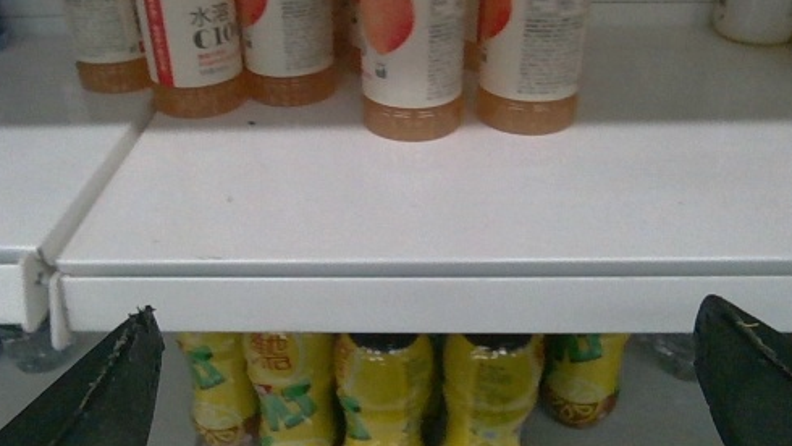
How far does the hand need to go straight ahead to be even with the orange drink bottles seen at [408, 2] in cm? 28.0
